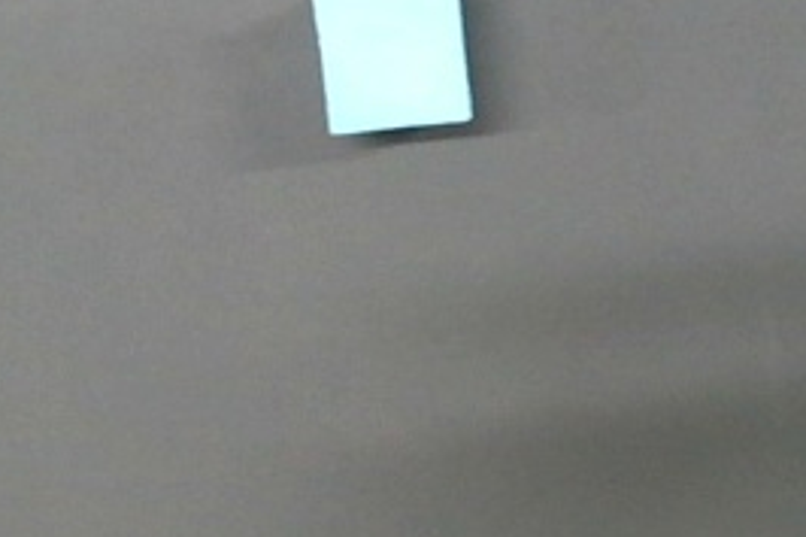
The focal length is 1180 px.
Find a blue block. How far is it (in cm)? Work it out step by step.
Position in the image: (389, 31)
Opposite edges: (321, 61), (466, 46)
Size in pixels = sqrt((466 - 321)**2 + (61 - 46)**2) = 146 px
Actual size ~ 5.9 cm
Distance = focal length * actual size / size in pixels = 1180 * 5.9 / 146 = 47.7 cm
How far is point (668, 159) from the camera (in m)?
0.546
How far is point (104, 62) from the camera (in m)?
0.533
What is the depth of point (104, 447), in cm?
57.7
